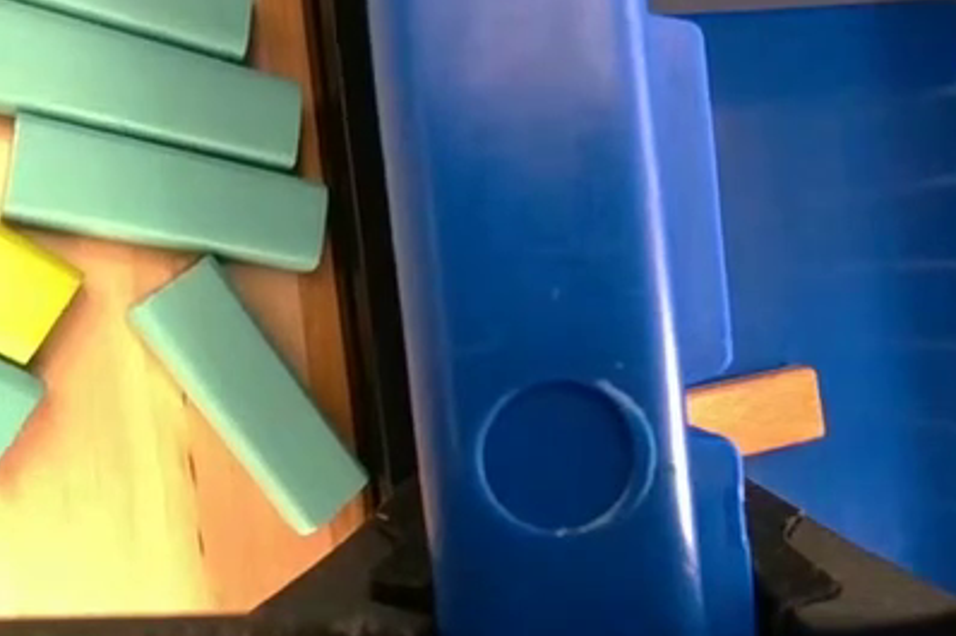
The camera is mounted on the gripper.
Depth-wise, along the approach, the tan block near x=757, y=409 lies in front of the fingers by 12.5 cm.
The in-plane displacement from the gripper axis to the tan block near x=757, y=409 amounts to 7.5 cm to the right and 5.6 cm down.
